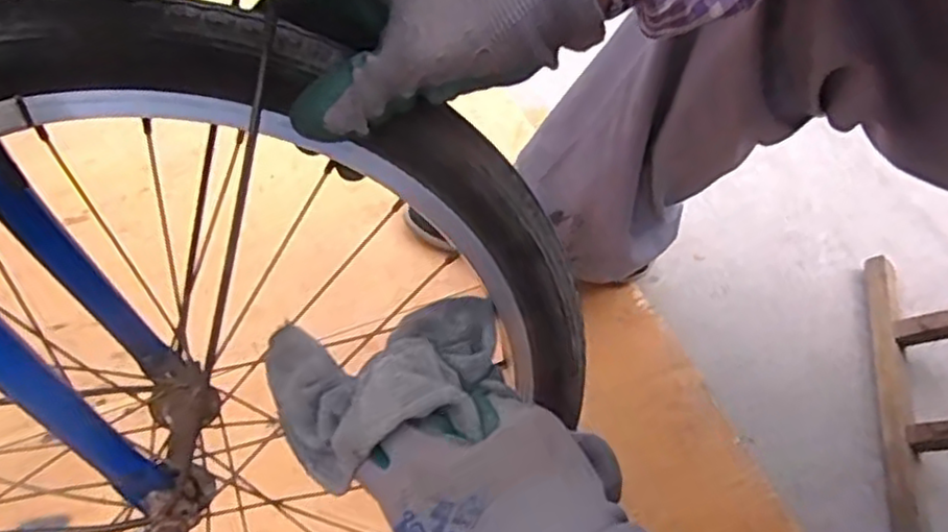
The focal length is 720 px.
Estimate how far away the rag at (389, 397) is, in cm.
35.7
